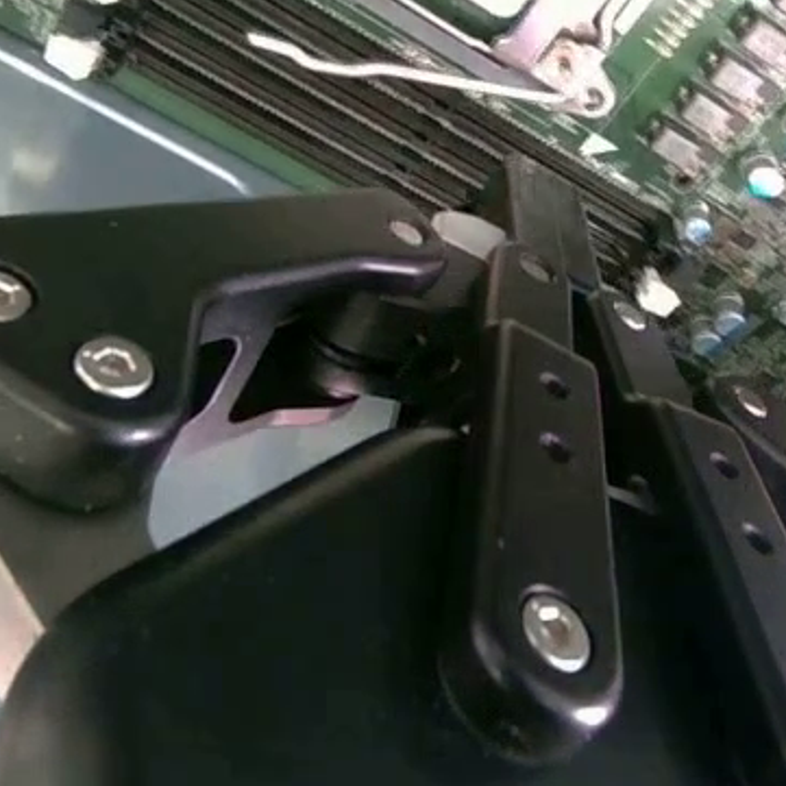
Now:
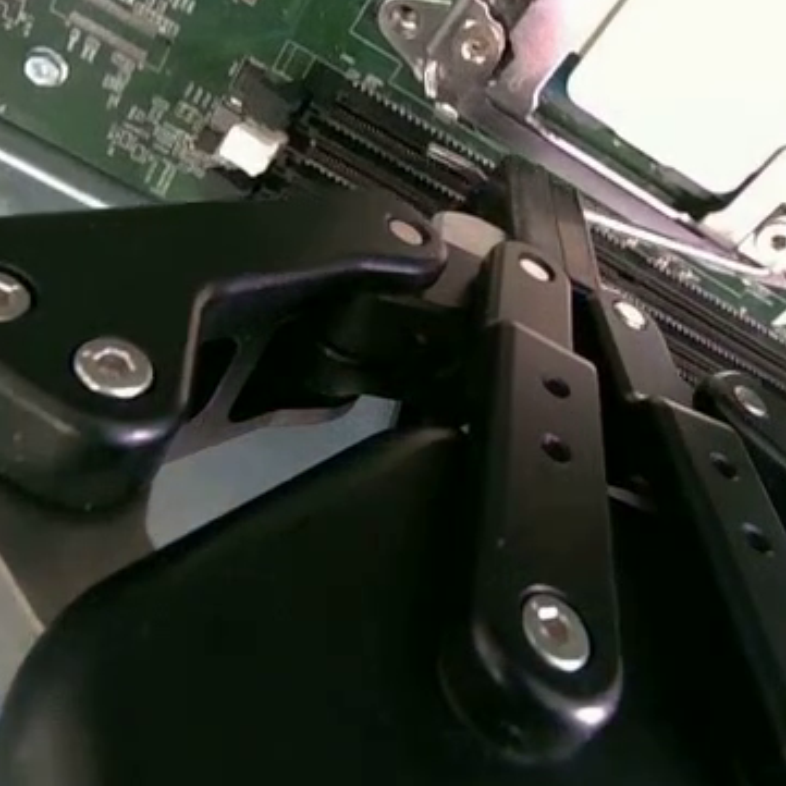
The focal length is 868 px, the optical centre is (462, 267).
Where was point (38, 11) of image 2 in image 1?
out of view
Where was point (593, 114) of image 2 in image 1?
out of view
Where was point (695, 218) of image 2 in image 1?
[490, 45]
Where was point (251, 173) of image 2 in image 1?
[101, 1]
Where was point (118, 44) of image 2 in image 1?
out of view
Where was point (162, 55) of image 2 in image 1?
out of view
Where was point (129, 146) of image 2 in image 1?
out of view
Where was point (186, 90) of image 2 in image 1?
out of view
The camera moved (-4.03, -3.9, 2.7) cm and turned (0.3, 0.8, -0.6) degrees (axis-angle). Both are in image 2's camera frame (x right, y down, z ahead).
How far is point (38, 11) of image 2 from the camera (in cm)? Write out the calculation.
In image 1: out of view, so can't triangulate
Depth ~ 15.7 cm
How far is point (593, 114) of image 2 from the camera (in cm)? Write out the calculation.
In image 1: out of view, so can't triangulate
Depth ~ 15.1 cm
